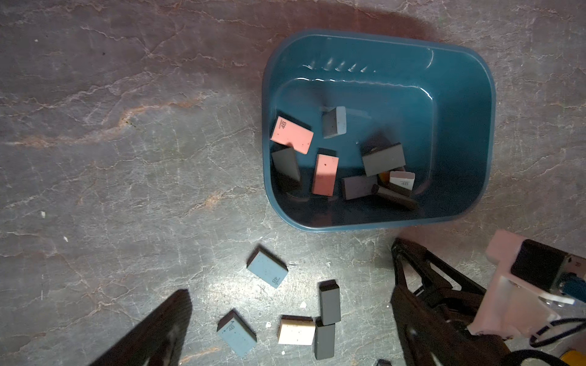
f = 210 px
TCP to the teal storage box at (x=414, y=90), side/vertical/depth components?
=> right by 157 millimetres / up by 67 millimetres / forward by 220 millimetres
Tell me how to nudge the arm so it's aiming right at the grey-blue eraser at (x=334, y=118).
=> right by 44 millimetres / up by 48 millimetres
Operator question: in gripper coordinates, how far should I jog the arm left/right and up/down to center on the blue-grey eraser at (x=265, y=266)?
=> left by 29 millimetres / down by 103 millimetres
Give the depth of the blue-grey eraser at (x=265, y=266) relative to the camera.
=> 240 millimetres
